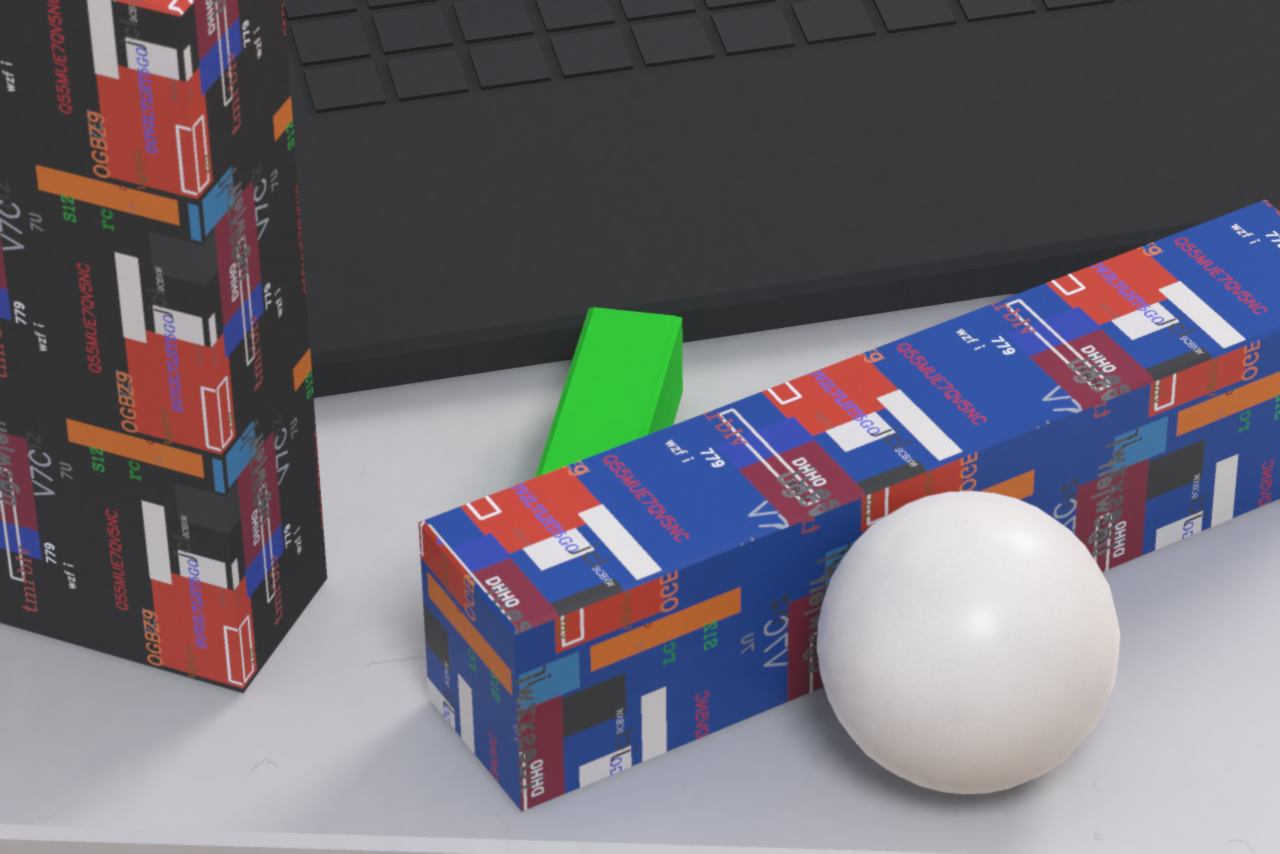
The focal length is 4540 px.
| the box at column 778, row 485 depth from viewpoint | 863 mm. |
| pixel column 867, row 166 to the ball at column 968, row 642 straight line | 200 mm. |
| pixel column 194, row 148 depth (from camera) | 805 mm. |
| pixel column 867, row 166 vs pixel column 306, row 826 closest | Pixel column 306, row 826. |
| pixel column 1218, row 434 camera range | 906 mm. |
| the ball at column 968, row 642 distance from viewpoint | 826 mm. |
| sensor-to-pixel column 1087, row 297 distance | 907 mm. |
